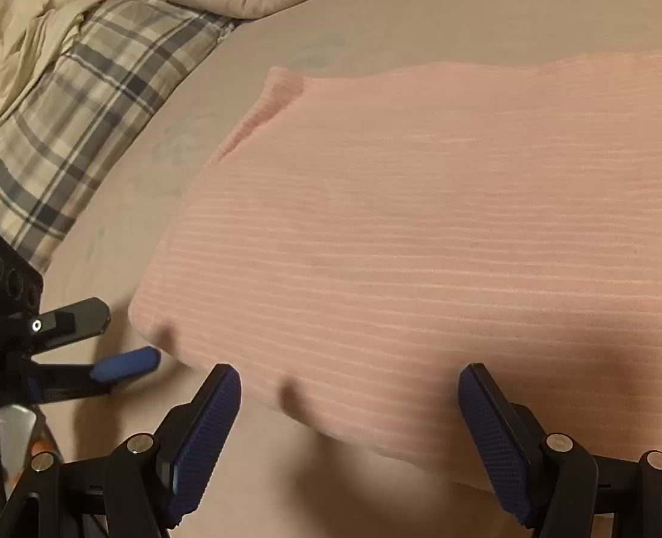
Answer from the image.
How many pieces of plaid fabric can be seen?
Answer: There is one piece of plaid fabric.
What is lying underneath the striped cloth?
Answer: A beige sheet-like surface.
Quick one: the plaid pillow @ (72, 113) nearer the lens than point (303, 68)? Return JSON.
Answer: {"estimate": false}
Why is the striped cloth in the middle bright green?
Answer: It's pink, not green.
